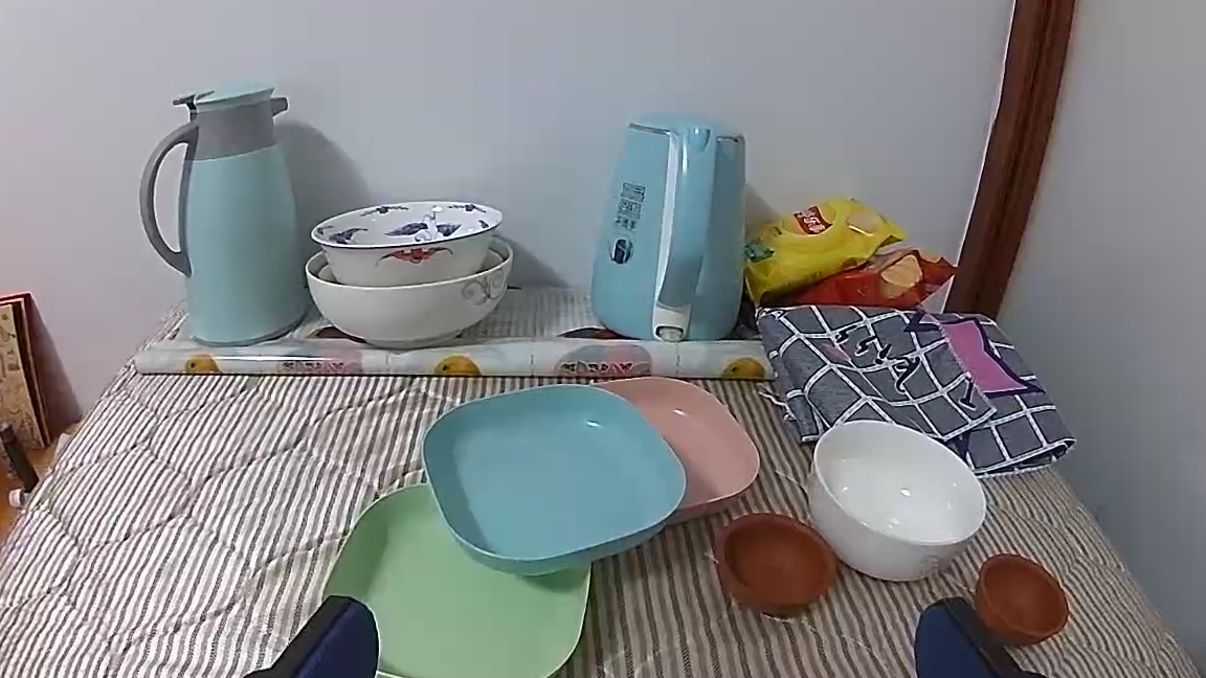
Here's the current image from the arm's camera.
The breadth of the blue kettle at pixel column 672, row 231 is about 13.0 centimeters.
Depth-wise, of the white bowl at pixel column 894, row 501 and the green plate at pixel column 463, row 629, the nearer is the green plate.
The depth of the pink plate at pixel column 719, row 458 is 46.4 centimeters.
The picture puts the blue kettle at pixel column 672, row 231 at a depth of 48.5 centimeters.
